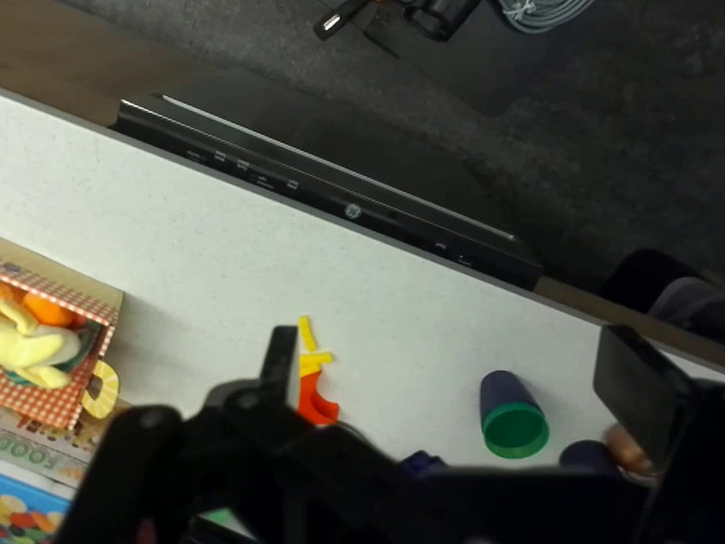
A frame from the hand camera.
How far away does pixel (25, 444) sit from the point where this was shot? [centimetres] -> It's 66.1 cm away.
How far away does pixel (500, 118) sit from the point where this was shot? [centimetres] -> It's 154.3 cm away.
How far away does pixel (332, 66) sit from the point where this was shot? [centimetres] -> It's 145.2 cm away.
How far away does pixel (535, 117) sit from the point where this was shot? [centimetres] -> It's 154.7 cm away.
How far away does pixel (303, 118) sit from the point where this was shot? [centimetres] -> It's 109.2 cm away.
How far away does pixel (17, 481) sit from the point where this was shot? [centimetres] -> It's 62.9 cm away.
